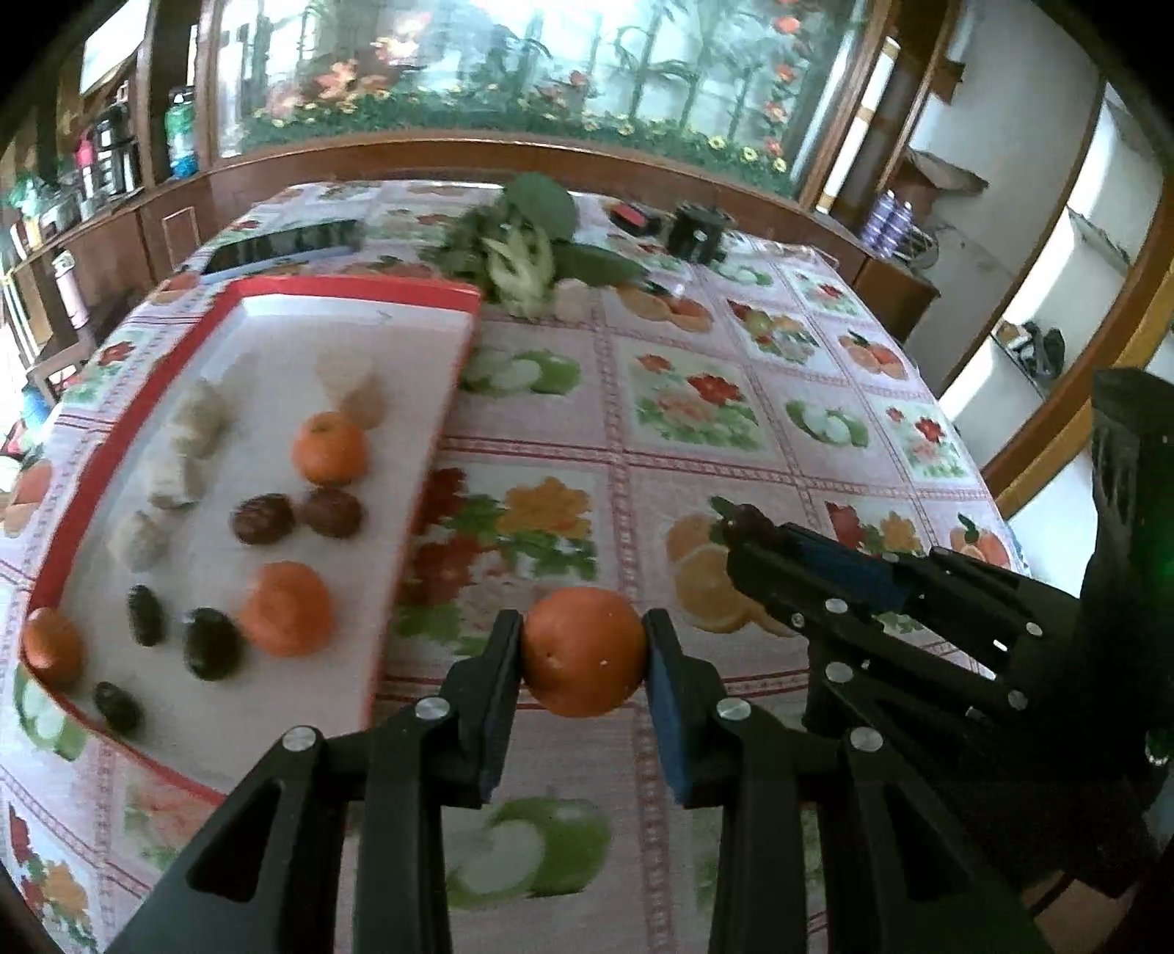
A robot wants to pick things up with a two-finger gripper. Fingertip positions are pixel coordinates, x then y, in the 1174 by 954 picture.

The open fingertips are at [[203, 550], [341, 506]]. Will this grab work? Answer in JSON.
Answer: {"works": false, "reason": "blocked"}

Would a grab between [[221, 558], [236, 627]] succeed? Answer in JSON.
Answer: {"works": false, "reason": "misses"}

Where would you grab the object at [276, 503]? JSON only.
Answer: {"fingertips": [[260, 572], [263, 489]]}

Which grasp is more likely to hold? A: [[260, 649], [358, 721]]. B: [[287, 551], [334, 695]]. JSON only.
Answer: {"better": "B", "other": "finger_hits_object"}

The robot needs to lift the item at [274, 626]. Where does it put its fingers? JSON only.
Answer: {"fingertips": [[253, 674], [348, 572]]}

